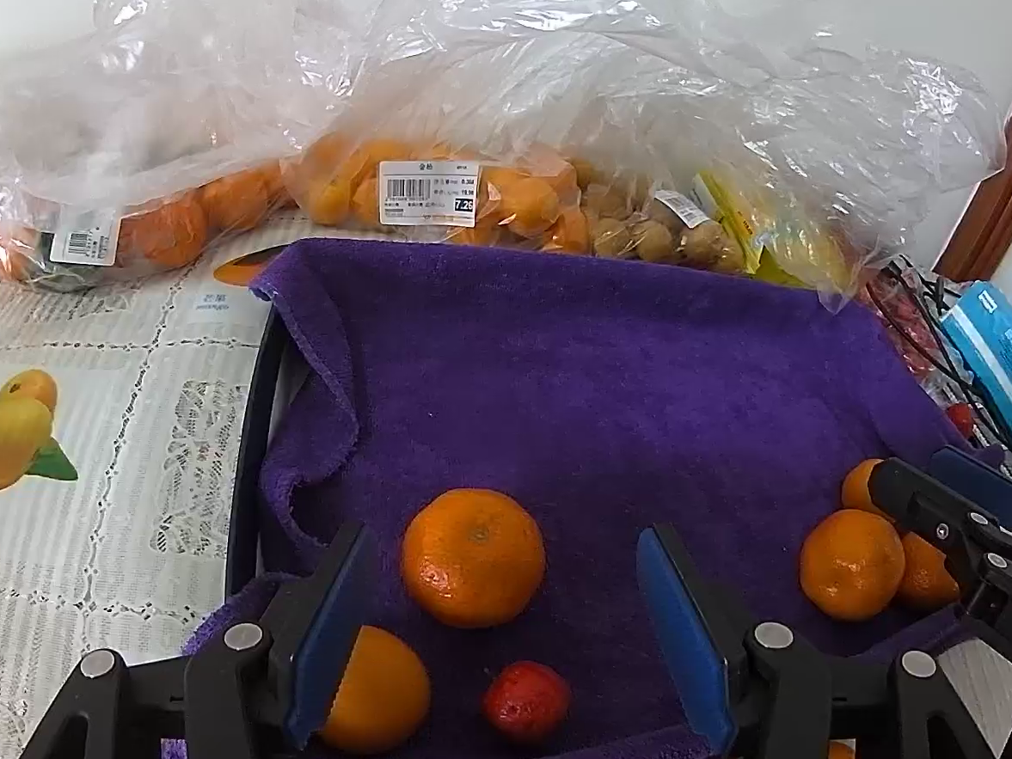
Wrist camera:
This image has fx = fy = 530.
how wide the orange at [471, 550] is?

4.0 centimetres

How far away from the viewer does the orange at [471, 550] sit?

13.6 centimetres

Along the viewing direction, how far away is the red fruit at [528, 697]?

12.0 centimetres

